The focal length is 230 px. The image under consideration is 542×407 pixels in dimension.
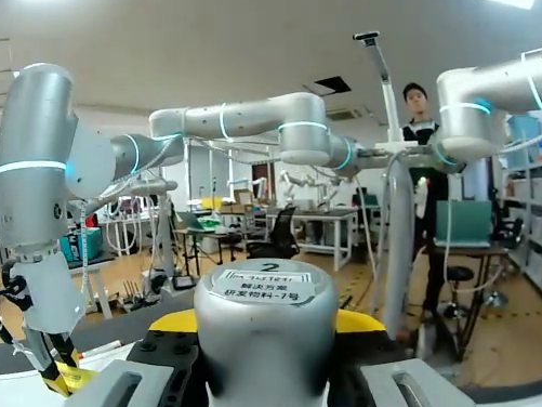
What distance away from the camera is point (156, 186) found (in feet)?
5.728

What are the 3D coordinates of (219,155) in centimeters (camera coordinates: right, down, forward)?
(-115.2, -107.6, 493.7)

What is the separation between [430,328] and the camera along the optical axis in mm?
848

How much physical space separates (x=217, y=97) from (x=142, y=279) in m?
2.813

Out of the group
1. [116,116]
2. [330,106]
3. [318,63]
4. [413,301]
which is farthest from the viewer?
[330,106]

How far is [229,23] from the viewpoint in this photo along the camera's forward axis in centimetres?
160.4

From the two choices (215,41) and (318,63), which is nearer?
(215,41)

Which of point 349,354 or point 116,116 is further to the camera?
point 116,116

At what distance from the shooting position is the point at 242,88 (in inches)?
120.25

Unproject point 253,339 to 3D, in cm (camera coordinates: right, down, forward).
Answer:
(-0.5, 3.9, 5.7)

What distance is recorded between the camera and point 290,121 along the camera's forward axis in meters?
0.523

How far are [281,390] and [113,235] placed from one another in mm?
4952

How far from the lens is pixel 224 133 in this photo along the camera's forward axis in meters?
0.573

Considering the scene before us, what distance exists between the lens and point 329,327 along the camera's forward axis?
0.066 metres

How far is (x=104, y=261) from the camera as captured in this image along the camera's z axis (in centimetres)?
104.2

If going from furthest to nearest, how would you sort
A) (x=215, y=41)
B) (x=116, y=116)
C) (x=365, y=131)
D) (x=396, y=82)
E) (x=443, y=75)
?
(x=365, y=131) → (x=116, y=116) → (x=396, y=82) → (x=215, y=41) → (x=443, y=75)

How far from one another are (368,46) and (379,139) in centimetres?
434.3

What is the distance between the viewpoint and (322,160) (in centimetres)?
56.8

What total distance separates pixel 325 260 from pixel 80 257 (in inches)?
120.92

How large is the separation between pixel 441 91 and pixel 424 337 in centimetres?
108.4

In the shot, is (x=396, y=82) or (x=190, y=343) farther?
(x=396, y=82)

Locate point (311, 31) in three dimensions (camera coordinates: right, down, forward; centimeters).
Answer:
(39.1, -170.8, 178.0)

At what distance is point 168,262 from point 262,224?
102.61 inches
